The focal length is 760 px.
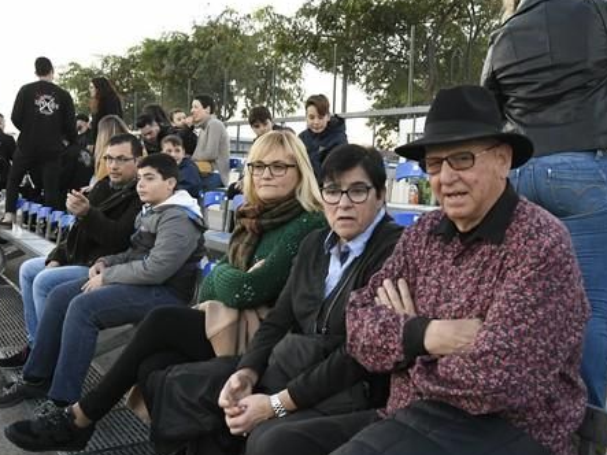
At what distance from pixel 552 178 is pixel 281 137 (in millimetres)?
1230

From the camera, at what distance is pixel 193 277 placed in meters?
4.18

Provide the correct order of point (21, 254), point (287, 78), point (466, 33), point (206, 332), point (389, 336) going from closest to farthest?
point (389, 336) → point (206, 332) → point (21, 254) → point (466, 33) → point (287, 78)

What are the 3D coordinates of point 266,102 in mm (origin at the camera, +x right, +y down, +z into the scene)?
(-740, -2544, 15570)

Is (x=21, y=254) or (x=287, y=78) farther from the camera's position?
(x=287, y=78)

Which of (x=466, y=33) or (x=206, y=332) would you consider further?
(x=466, y=33)

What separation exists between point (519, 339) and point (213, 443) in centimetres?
132

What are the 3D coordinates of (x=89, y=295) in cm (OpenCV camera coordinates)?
(-104, 33, 385)

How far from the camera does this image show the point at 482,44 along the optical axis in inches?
502

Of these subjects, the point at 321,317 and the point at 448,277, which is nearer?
the point at 448,277

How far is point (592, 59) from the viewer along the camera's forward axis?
2576 millimetres

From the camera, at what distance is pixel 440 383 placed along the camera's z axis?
1.79 m

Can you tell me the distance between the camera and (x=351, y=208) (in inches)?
103

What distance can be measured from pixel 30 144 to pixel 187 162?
2.29 metres

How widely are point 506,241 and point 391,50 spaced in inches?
446

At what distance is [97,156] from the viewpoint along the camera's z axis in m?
6.35

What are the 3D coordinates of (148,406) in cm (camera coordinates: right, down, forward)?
(-59, 68, 298)

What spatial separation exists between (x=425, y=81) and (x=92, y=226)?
24.6 ft

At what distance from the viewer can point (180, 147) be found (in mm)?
7046

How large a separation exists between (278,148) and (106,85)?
212 inches

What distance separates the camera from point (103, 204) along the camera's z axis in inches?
191

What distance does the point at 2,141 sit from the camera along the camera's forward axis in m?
11.5

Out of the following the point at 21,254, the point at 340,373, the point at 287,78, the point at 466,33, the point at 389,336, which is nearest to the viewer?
the point at 389,336
